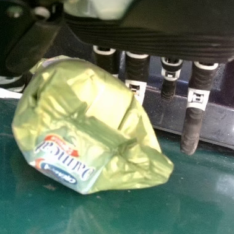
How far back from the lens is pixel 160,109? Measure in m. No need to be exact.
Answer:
0.22
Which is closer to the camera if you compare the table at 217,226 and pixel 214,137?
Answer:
table at 217,226
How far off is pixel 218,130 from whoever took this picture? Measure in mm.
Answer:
202
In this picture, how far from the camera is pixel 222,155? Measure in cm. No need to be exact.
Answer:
21
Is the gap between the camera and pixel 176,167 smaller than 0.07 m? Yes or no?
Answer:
no
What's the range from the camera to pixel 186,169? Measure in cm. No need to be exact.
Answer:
15
